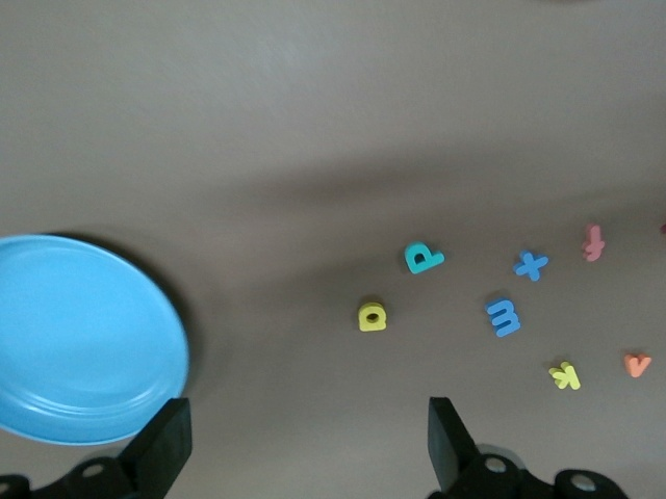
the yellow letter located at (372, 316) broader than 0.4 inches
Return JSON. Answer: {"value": true}
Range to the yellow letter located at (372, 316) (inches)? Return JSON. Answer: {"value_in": 14.5}
